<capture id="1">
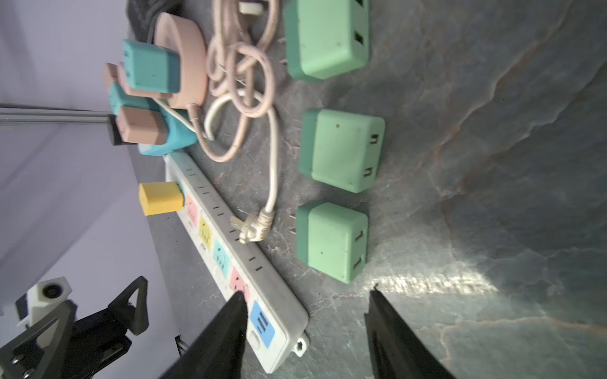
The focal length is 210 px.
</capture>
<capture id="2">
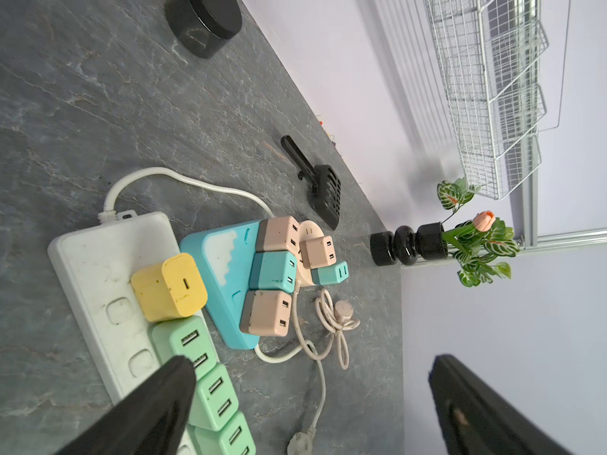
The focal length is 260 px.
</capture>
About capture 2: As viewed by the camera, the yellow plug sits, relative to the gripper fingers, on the left.
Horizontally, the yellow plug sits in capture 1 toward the left.
